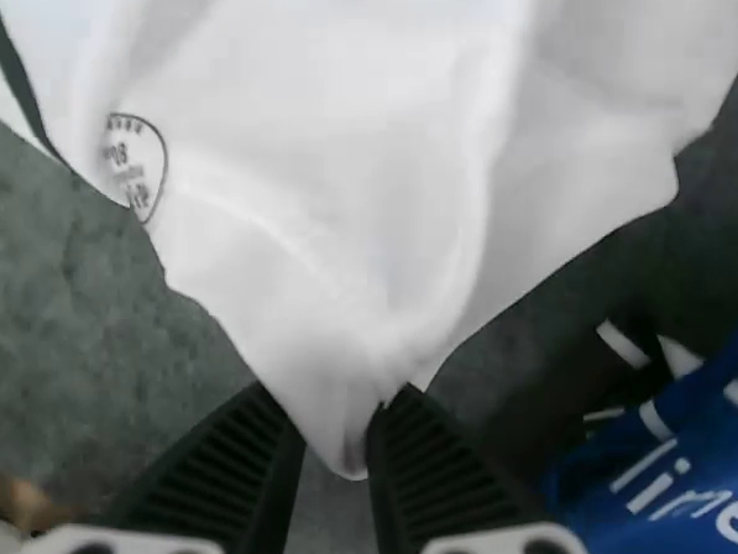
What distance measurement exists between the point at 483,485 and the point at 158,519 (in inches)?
1.95

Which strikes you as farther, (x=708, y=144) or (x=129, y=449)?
(x=129, y=449)

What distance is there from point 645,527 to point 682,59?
111 millimetres

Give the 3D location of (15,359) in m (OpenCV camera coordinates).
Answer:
(-0.108, 0.025, 0.174)

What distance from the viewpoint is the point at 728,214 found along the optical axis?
155 millimetres

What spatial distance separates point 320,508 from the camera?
20.0cm

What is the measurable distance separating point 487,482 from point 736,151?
0.391 ft

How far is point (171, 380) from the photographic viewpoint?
17.7 cm

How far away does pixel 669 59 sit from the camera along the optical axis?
0.429 ft

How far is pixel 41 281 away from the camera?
163 mm

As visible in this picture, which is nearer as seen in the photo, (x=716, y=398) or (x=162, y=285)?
(x=716, y=398)

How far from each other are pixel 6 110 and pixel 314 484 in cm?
14.4

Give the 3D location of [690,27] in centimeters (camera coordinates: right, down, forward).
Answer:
(7.5, -5.8, 12.8)

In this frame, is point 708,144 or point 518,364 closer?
point 708,144

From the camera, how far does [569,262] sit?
0.160 metres

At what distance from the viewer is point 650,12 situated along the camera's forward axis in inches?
4.98

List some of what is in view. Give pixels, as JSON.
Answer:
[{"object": "white shirt", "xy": [343, 226]}]

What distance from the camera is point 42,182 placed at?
15.1cm
